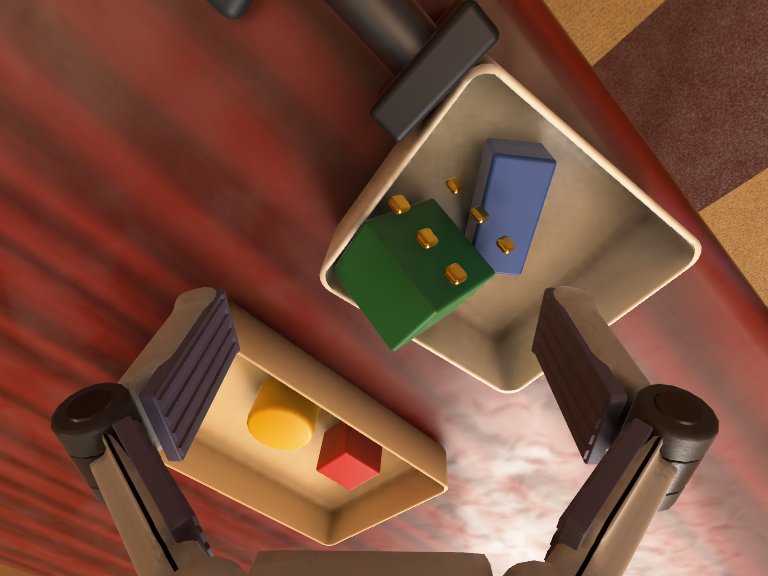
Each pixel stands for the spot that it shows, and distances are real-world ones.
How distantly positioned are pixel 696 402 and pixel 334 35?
0.627ft

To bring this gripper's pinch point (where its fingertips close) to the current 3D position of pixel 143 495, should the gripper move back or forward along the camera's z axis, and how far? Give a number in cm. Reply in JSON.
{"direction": "back", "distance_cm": 6.2}

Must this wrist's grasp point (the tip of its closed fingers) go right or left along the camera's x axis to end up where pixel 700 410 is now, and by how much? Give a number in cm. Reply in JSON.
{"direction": "right", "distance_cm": 6.4}

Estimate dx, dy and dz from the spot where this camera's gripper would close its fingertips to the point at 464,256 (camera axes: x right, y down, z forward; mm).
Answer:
(37, -24, 62)

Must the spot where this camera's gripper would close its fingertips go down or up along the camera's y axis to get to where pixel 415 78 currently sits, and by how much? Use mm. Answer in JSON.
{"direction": "up", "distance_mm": 79}

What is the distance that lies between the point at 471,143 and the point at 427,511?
0.35 meters

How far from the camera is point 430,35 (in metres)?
0.14

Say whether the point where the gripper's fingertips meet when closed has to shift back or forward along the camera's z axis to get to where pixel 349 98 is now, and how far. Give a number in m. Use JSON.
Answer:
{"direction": "forward", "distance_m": 0.069}

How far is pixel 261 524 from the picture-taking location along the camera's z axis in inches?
17.59

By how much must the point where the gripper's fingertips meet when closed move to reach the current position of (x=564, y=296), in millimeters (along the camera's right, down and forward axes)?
(51, -7, -15)

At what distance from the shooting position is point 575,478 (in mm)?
361

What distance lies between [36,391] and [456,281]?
14.78 inches

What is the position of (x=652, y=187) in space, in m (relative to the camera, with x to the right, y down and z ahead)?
(0.138, -0.052, 0.220)

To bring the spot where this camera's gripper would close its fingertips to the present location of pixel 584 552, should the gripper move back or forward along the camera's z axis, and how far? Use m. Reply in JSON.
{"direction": "back", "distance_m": 0.066}

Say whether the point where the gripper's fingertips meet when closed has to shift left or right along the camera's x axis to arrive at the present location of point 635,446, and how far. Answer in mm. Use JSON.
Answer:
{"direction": "right", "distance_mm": 48}

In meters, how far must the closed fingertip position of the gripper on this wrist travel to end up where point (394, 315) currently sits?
0.05

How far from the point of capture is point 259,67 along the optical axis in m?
0.20

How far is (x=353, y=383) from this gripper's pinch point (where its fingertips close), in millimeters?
191

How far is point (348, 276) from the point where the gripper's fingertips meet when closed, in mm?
69

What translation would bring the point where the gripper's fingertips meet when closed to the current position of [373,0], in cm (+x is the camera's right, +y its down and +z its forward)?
(-0.3, -10.2, 0.1)
